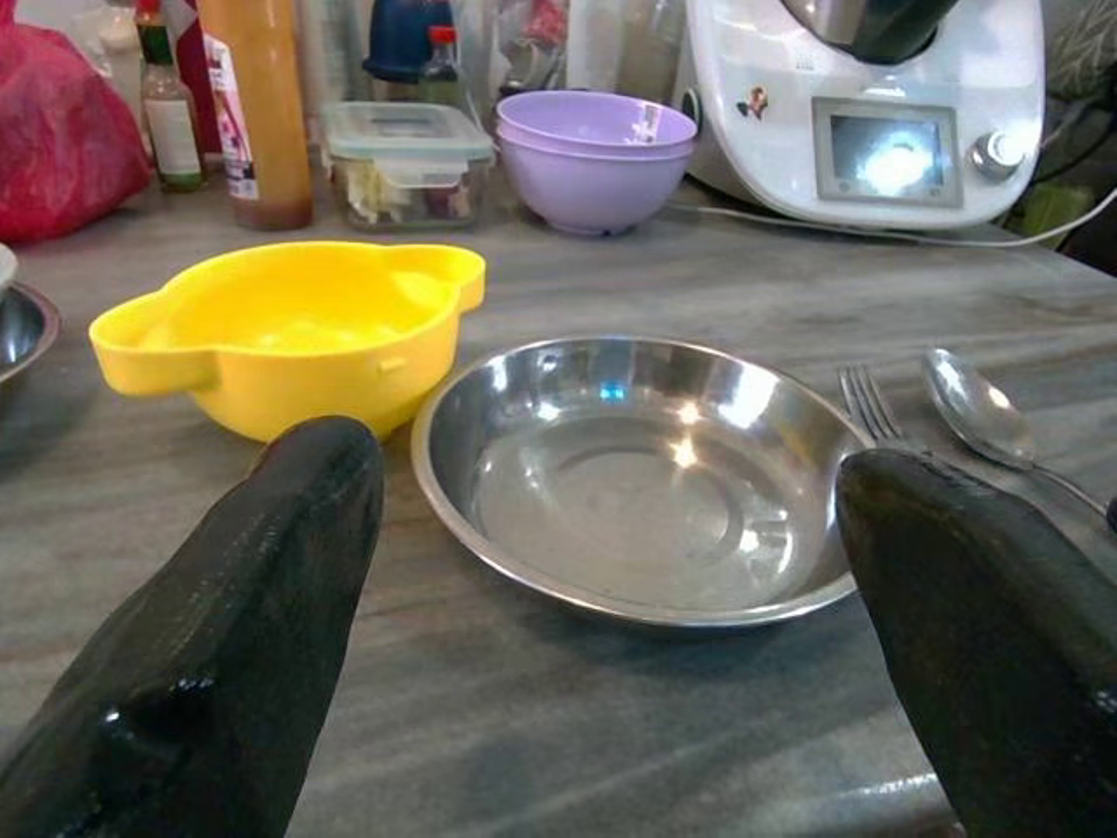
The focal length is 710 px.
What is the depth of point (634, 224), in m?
0.517
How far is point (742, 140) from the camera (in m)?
0.525
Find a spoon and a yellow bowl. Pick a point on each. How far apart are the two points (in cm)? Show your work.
Spoon: at (974, 409), depth ≈ 31.2 cm
Yellow bowl: at (281, 336), depth ≈ 29.2 cm
Offset in the image plane ≈ 30.3 cm
Depth offset = 31.2 − 29.2 = 2.0 cm
Total distance = √(offset in the image plane² + depth offset²) = √(30.3² + 2.0²) = 30.4 cm
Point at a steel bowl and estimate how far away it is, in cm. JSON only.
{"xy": [646, 480], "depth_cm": 26.7}
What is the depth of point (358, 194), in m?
0.460
